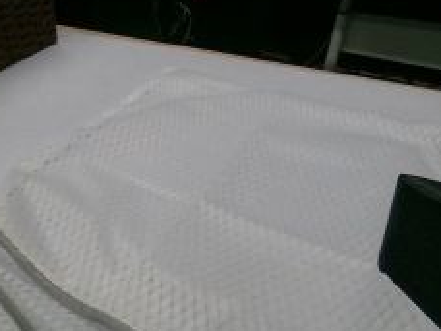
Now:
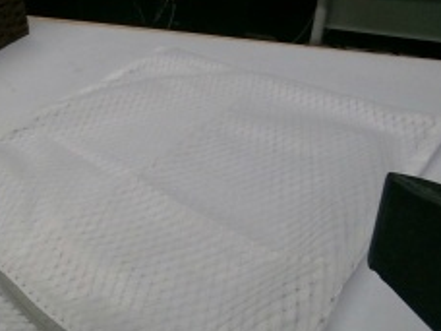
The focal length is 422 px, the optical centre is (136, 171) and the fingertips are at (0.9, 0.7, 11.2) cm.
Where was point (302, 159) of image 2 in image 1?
[350, 173]
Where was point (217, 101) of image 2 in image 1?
[245, 121]
